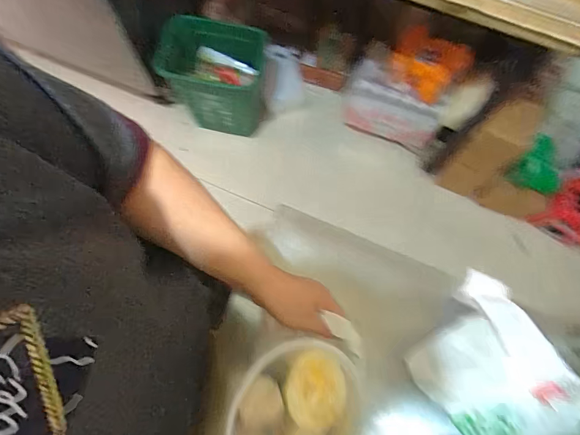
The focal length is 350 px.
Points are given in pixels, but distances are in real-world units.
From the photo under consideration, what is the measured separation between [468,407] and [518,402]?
55mm

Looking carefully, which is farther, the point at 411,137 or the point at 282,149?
the point at 282,149

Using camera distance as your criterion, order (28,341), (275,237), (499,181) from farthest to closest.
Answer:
(499,181) > (275,237) > (28,341)

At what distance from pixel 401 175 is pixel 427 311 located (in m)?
0.990

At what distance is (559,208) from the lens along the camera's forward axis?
3.897 ft

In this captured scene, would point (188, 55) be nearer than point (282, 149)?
Yes

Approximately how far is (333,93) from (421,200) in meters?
0.563

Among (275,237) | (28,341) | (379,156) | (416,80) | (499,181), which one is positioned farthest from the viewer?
(379,156)

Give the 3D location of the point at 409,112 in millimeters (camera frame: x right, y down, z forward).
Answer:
(413, -363, 1197)

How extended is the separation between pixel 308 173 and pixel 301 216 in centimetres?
99.6

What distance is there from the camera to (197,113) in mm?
1350

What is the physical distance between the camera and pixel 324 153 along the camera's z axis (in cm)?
149.1

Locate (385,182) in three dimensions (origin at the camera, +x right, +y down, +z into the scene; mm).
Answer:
(406, -149, 1468)

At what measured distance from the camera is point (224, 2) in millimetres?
1344

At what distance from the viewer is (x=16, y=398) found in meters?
0.178

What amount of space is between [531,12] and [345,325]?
2.399ft

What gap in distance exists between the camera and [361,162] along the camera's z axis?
1.470 m

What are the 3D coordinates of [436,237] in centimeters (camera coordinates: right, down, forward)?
(59.9, 8.1, 141.5)

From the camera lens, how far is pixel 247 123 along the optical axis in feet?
4.482

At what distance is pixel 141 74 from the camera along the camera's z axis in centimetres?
124.2

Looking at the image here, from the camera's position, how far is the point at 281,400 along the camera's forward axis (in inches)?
14.25

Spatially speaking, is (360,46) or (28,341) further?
(360,46)

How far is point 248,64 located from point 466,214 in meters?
1.002
